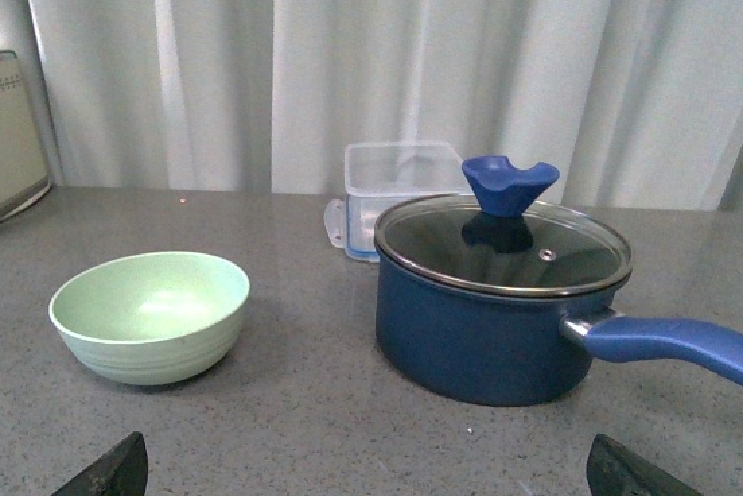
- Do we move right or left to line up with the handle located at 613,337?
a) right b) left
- a)
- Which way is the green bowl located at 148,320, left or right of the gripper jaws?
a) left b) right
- a)
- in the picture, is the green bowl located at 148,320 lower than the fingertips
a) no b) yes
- a)
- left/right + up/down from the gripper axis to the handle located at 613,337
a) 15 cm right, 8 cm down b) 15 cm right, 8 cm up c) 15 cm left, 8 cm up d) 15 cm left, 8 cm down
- a)
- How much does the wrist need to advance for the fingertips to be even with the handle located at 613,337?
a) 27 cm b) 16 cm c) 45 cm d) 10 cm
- b)
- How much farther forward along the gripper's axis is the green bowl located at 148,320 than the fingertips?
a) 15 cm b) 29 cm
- b)
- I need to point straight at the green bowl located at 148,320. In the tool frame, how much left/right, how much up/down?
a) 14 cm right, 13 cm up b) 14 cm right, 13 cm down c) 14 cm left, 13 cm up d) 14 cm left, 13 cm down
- d)
